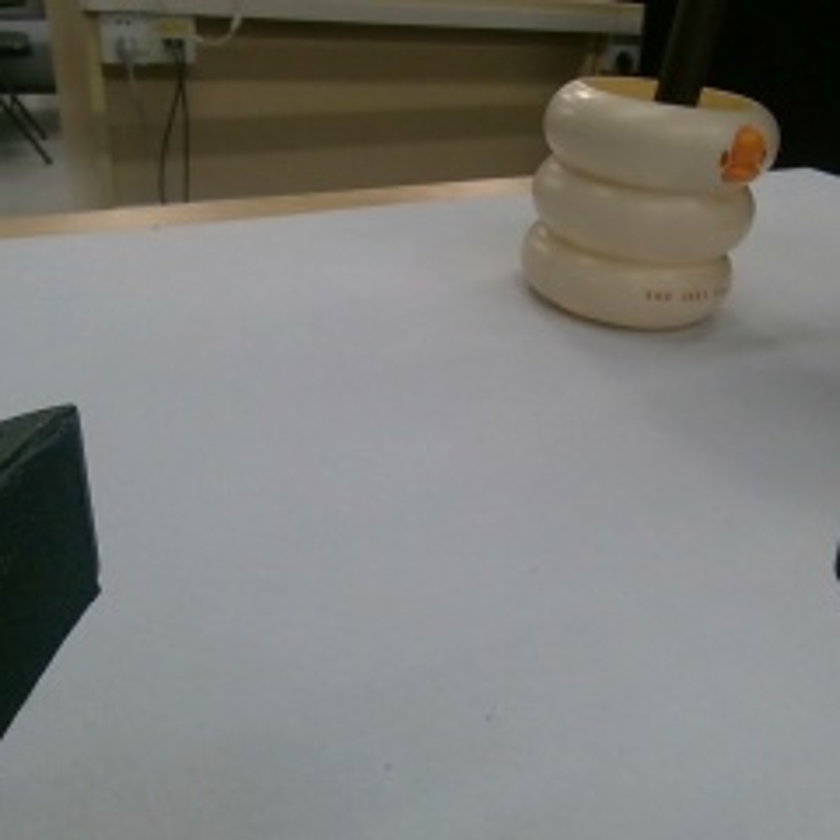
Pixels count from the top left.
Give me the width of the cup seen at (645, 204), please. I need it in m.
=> 0.098 m
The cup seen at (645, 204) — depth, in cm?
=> 32.5 cm
